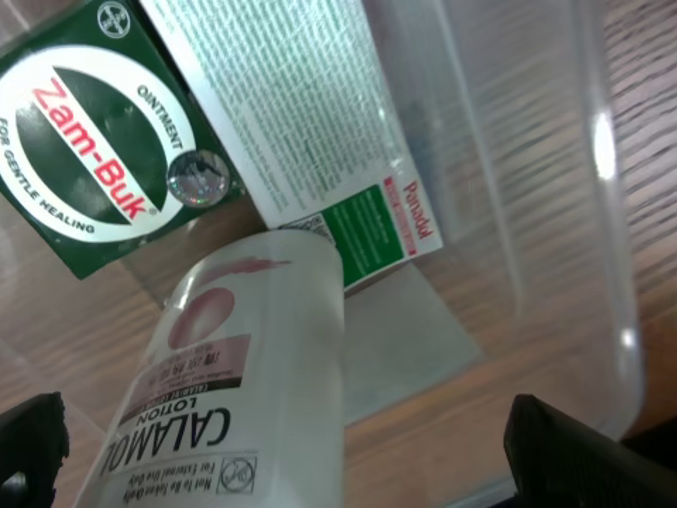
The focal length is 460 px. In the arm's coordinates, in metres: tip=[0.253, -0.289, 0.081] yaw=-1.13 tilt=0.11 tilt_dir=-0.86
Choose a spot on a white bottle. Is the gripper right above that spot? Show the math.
White bottle: pixel (226, 436)
Spot straight below the gripper: (284, 417)
Gap right in the image ≈ -0.011 m
Gap up in the image ≈ 0.005 m (measured in the arm's xy plane; from this camera angle, the point appears below the landing spot)
Image right, in the arm's axes = (cos(yaw), sin(yaw)) = (cos(-1.13), sin(-1.13)) = (0.427, -0.904)
Image up, in the arm's axes = (-sin(yaw), cos(yaw)) = (0.904, 0.427)
Move = gap right × image right + gap up × image up = -0.011 × (0.427, -0.904) + 0.005 × (0.904, 0.427) = (0.000, 0.012) m
New position = tip + move = (0.253, -0.289) + (0.000, 0.012) = (0.253, -0.277) m
Distance to move = √(0.000² + 0.012²) = 0.012 m
Lined up (within 0.02 m)? 0.012 < 0.02, so yes
